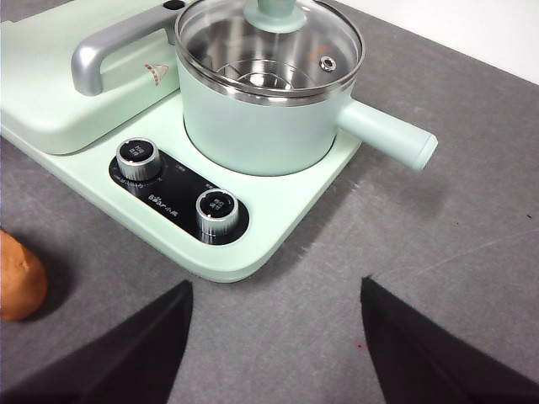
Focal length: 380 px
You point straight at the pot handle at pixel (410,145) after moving 0.105 m right and 0.005 m up.
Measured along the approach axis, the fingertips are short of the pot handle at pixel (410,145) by 0.190 m.
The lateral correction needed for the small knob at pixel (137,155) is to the left.
